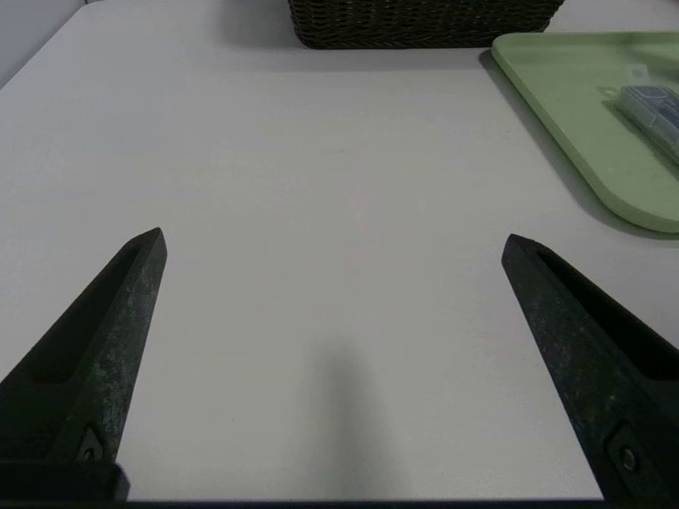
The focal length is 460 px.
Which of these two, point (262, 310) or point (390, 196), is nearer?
point (262, 310)

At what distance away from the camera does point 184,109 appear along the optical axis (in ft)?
1.14

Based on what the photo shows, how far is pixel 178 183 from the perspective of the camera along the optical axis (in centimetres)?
28.0

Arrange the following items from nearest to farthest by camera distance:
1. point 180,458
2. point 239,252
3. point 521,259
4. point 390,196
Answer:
point 521,259 → point 180,458 → point 239,252 → point 390,196

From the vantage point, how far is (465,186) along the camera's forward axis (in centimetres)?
29.0

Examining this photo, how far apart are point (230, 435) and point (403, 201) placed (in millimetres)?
167

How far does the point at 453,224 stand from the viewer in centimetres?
26.4

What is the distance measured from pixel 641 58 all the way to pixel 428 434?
1.407 feet

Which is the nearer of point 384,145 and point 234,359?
point 234,359

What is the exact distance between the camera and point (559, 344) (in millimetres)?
102

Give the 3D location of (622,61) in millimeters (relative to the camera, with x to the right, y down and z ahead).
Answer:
(252, -172, 429)

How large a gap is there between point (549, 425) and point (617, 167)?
7.81 inches

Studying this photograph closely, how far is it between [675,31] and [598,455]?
507 millimetres

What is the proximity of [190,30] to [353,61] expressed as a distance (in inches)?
7.38

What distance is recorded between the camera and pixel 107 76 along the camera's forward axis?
1.264ft

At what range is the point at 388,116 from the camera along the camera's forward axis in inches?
13.72

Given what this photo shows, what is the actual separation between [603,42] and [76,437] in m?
0.53

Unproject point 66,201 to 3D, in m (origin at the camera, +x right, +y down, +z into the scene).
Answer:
(-0.166, -0.032, 0.263)

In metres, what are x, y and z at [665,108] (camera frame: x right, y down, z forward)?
(0.225, -0.101, 0.335)

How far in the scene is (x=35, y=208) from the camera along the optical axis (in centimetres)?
25.6

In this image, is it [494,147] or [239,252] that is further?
[494,147]

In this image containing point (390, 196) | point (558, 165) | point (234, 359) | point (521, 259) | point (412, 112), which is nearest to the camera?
point (521, 259)

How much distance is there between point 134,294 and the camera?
0.09 m
